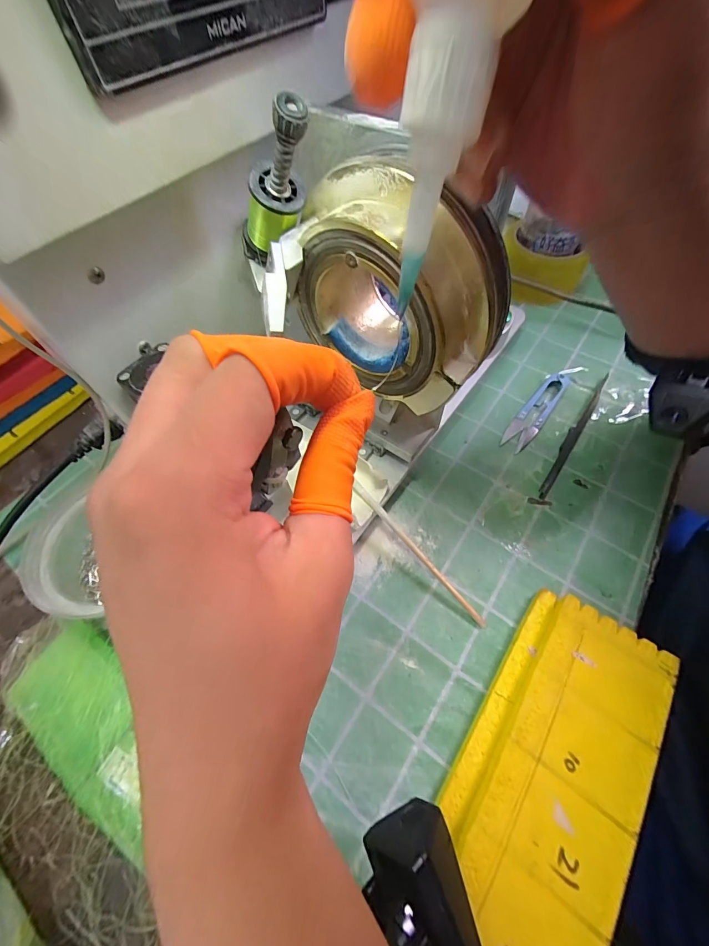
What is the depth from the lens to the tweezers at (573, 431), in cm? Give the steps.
Edge pixels: (607, 375), (538, 504)
Actual size across the line of sight: about 13.2 cm
Apparent size = sqrt((607 - 538)^2 + (504 - 375)^2) = 146 px
Focal length: about 360 px
Distance = focal length * actual size / apparent size = 360 * 13.2 / 146 = 32.5 cm
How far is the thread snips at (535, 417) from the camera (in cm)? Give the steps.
Edge pixels: (570, 374), (515, 452)
Actual size across the line of sight: about 9.0 cm
Apparent size = sqrt((570 - 515)^2 + (452 - 374)^2) = 95 px
Distance = focal length * actual size / apparent size = 360 * 9.0 / 95 = 34.1 cm
